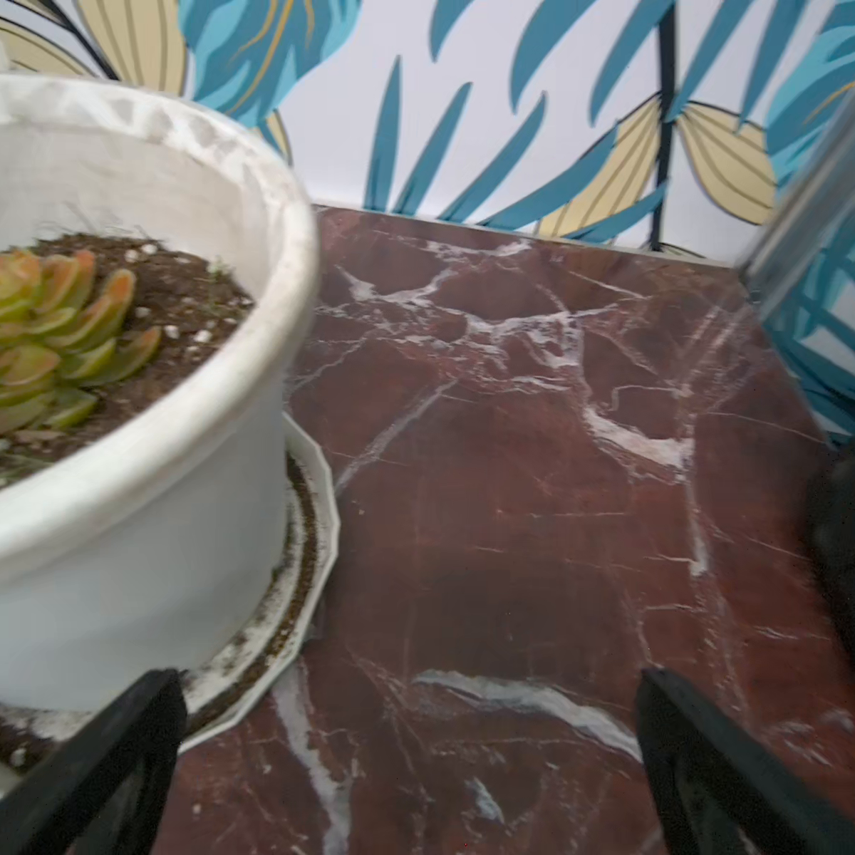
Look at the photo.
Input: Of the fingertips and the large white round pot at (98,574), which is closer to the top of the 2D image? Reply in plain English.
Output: The large white round pot at (98,574) is nearer the top of the 2D image than the fingertips.
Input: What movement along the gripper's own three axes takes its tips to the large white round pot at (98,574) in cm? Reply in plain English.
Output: In the end effector's own frame, reaching the large white round pot at (98,574) takes a move of 6.6 centimeters left, 1.6 centimeters up and 1.4 centimeters forward.
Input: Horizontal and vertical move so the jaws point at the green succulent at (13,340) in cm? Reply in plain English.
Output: Getting the TCP in line with the green succulent at (13,340) takes 10.0 centimeters left and 5.1 centimeters up.
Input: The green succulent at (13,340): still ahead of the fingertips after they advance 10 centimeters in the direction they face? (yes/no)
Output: No.
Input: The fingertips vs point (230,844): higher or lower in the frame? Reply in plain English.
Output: In the frame, the fingertips appear higher than point (230,844).
